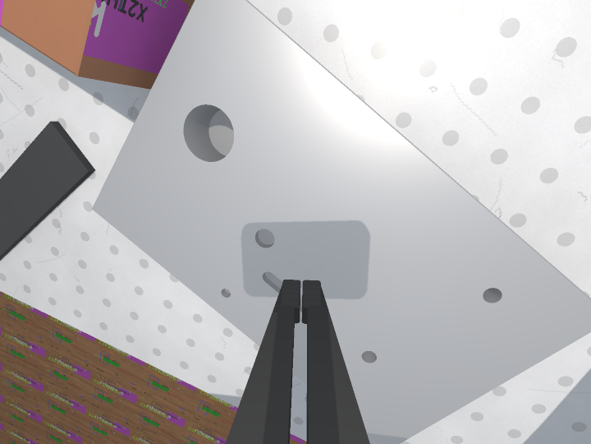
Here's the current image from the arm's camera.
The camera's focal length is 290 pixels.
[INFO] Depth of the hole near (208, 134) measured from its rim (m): 0.023
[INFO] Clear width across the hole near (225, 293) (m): 0.005
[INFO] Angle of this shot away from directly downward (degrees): 22
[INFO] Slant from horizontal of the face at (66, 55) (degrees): 0
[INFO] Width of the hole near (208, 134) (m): 0.024
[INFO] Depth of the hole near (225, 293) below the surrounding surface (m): 0.004
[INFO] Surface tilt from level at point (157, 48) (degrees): 90
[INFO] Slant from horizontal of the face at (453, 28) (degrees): 0
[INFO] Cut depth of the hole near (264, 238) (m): 0.004
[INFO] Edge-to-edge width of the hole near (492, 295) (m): 0.007
